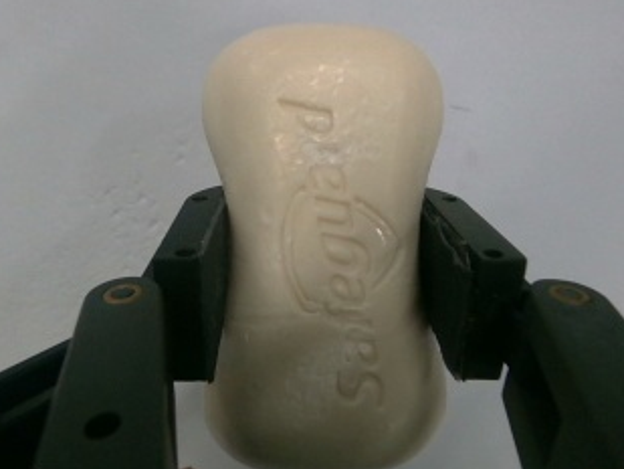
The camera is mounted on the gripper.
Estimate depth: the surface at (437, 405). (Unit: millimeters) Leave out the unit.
96
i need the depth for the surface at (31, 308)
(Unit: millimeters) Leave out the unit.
132
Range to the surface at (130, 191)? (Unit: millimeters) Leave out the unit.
137
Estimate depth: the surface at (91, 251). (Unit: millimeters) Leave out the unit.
134
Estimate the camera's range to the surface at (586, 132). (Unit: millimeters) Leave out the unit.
152
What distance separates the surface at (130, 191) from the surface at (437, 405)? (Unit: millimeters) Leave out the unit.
107
